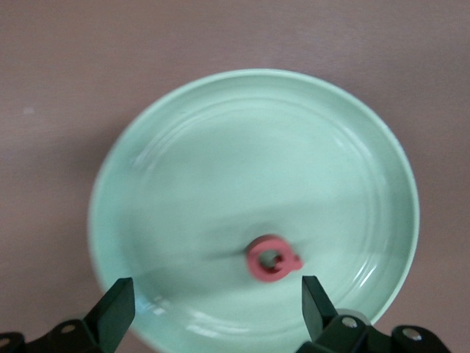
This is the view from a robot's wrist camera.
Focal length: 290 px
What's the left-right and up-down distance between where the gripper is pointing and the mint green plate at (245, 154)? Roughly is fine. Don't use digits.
right: two centimetres, then up: seven centimetres
